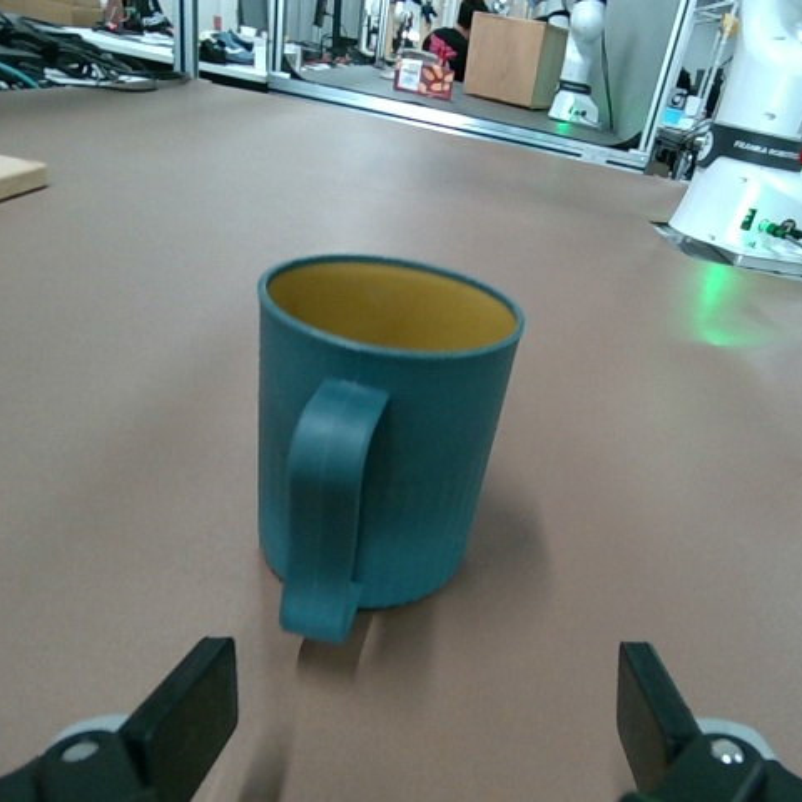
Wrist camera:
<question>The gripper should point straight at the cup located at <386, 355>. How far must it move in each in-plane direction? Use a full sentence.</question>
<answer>Getting the TCP in line with the cup located at <386, 355> takes 1.1 centimetres left and 7.5 centimetres up.</answer>
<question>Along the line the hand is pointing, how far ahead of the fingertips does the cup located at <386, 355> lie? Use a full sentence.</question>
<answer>The gripper's remaining advance to be level with the cup located at <386, 355> is 0.9 centimetres.</answer>
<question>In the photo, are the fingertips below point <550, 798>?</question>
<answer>No.</answer>
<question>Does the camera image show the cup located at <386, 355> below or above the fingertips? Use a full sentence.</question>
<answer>The cup located at <386, 355> appears above the fingertips in the camera image.</answer>
